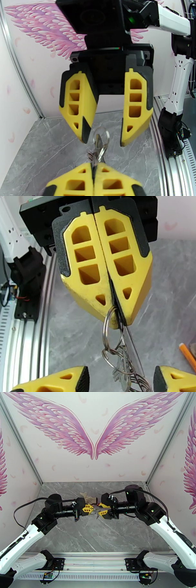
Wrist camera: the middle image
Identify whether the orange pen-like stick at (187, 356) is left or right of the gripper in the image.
Pretty sure it's right.
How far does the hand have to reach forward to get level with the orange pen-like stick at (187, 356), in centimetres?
Approx. 25.5 centimetres.
